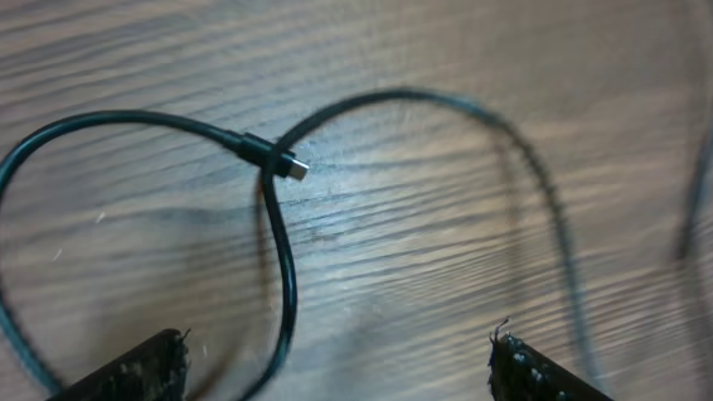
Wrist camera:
the spot at (370, 130) depth from viewpoint: 7.3 inches.
the spot at (202, 343) depth from viewpoint: 6.2 inches.
the spot at (635, 380) depth from viewpoint: 8.1 inches.
the spot at (208, 344) depth from viewpoint: 6.2 inches.
the spot at (87, 131) depth from viewpoint: 6.2 inches.
